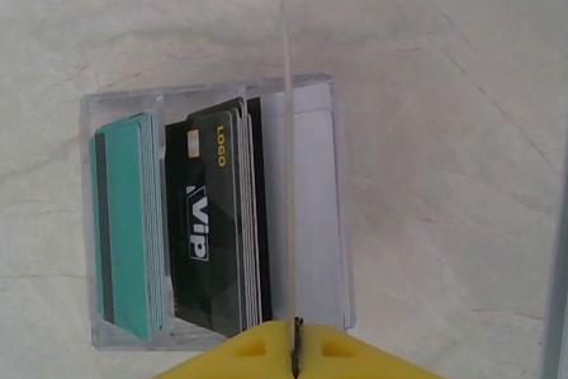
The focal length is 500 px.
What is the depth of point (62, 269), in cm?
24.3
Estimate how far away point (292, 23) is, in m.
0.248
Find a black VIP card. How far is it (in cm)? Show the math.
Position in the image: (202, 156)
Opposite edges: (200, 113), (206, 327)
Size in the image = √((206 - 200)² + (327 - 113)²) = 214 px
Real size ≈ 8.5 cm
Distance = focal length · real size / size in the image = 500 · 8.5 / 214 = 19.9 cm
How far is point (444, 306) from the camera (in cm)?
24.6
